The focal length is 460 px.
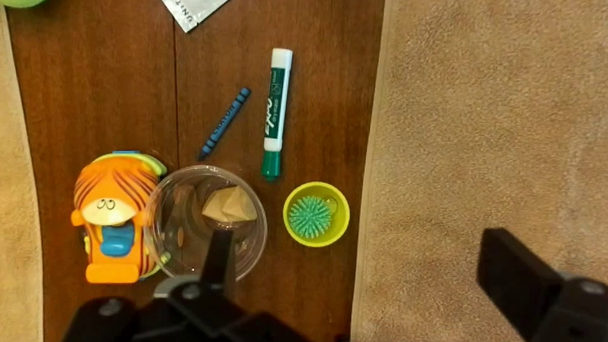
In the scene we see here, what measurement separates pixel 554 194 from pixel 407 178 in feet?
0.425

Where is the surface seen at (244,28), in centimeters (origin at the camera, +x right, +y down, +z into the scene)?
(-5.5, -13.2, 42.4)

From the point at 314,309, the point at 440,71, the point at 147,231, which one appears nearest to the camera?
the point at 147,231

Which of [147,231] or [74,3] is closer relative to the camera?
[147,231]

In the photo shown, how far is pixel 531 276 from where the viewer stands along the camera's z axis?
131mm

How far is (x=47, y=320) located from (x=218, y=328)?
1.547 ft

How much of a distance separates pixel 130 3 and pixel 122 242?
0.223 metres

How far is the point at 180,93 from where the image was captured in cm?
43.2

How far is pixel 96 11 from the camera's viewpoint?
427 mm

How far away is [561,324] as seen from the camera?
97 mm

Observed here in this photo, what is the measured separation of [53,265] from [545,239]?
0.484 meters

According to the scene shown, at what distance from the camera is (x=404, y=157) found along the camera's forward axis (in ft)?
1.411

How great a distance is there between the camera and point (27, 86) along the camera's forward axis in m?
0.438

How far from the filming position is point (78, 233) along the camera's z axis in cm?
45.3

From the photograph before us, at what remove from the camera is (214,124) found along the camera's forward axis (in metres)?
0.433

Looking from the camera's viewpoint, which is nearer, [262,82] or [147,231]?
[147,231]

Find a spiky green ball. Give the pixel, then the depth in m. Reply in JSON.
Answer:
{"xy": [310, 216], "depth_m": 0.408}

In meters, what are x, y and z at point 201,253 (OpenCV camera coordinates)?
(-0.103, 0.083, 0.447)
